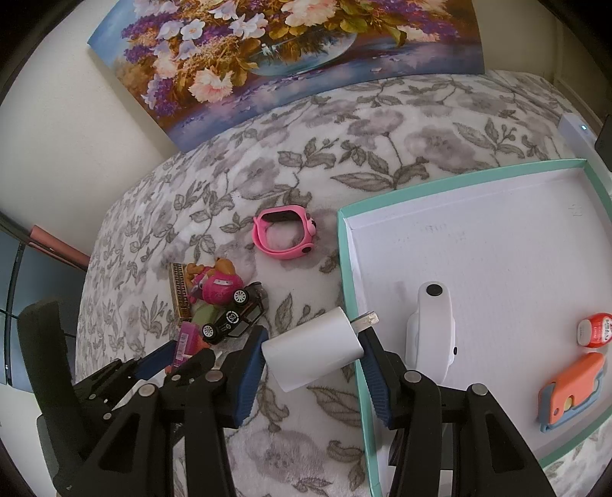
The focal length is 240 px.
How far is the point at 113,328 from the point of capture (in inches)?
12.54

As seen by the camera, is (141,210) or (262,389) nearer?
(262,389)

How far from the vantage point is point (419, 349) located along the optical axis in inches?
4.19

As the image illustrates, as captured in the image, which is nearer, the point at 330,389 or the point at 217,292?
the point at 330,389

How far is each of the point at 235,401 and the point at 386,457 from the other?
13.6cm

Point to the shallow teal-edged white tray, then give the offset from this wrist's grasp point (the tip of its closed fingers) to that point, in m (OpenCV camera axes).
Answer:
[346, 268], offset (0.024, -0.037, 0.029)

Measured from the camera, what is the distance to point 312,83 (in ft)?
0.917

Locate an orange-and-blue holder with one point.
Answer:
(572, 392)

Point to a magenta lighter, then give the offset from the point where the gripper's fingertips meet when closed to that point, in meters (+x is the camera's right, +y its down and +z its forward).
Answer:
(184, 342), offset (-0.120, 0.033, 0.062)

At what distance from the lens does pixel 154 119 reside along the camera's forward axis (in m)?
0.319

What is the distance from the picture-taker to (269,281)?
212 millimetres

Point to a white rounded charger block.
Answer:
[312,350]

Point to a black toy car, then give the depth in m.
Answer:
(235,315), 0.182 m

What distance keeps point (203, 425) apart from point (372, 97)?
1.174ft

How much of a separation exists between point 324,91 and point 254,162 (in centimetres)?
16.7

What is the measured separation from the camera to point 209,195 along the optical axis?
0.299 metres

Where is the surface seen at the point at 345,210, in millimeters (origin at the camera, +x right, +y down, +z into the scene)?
(27, -44, 171)

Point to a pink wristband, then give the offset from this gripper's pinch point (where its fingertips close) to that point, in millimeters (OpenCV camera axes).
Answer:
[285, 237], offset (-24, -66, 91)

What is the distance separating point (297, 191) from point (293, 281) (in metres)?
0.095

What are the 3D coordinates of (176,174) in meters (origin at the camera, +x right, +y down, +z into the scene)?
(-0.261, -0.185, 0.380)

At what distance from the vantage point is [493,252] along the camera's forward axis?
140 millimetres

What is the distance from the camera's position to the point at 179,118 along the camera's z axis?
1.071ft

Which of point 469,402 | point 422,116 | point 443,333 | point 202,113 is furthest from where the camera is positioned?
point 202,113
